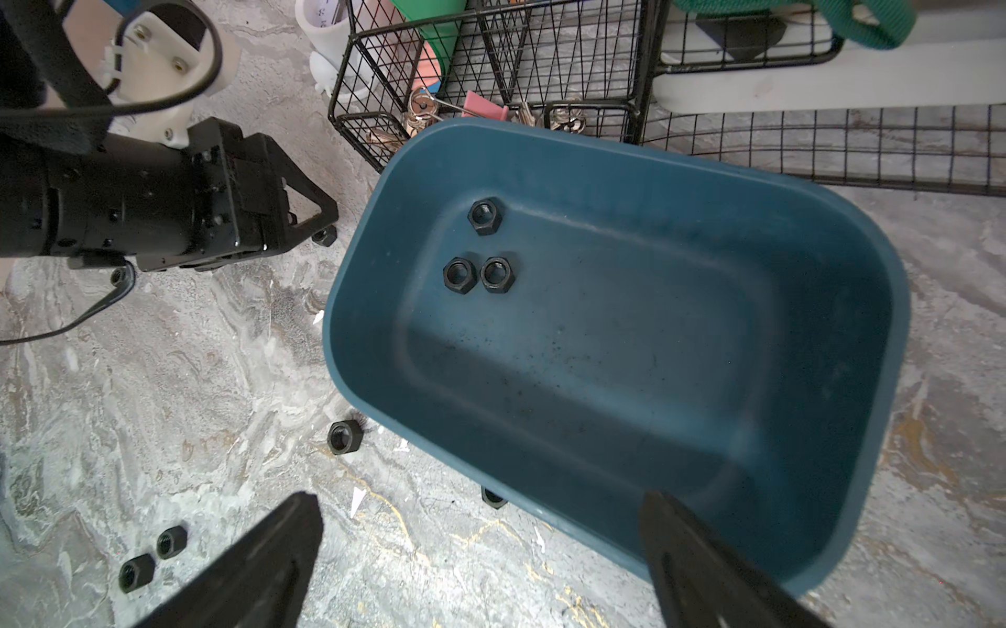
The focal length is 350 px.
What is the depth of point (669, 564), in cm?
8.2
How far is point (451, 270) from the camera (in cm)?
24.7
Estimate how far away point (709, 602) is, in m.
0.069
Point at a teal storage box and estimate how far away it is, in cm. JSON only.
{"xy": [626, 337], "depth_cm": 21.6}
